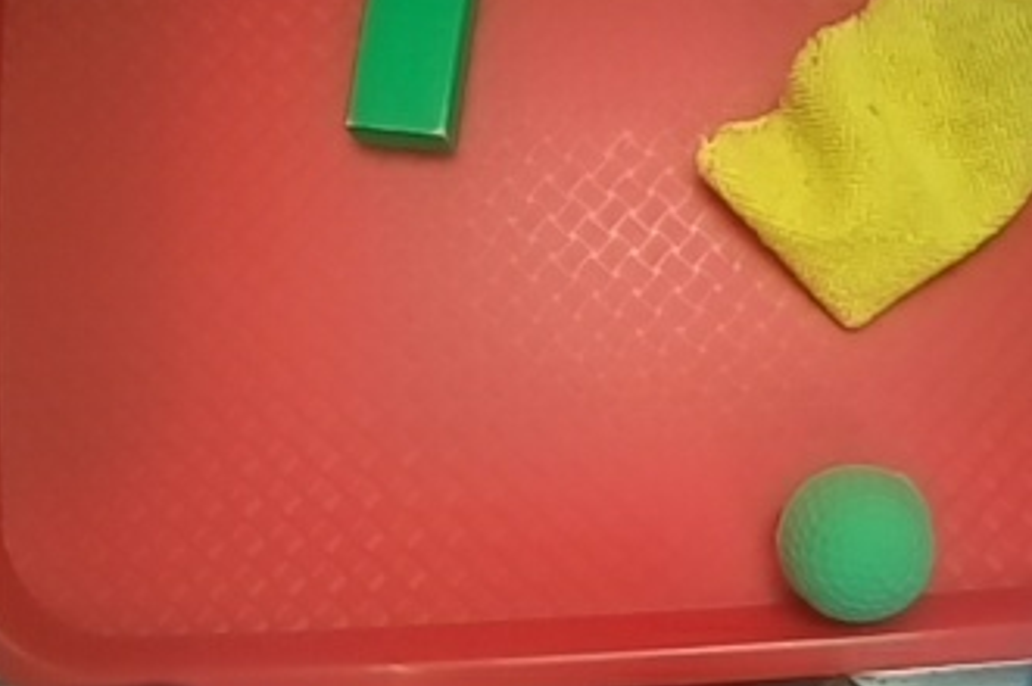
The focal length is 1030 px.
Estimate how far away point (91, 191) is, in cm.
28.8
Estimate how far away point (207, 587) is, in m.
0.278
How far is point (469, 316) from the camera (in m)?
0.286
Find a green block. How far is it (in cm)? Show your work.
Pixel: (416, 38)
Opposite edges: (359, 31), (467, 47)
Size in the image = √((467 − 359)² + (47 − 31)²) = 109 px
Physical size ≈ 3.1 cm
Depth = focal length × physical size / size in the image = 1030 × 3.1 / 109 = 29.3 cm
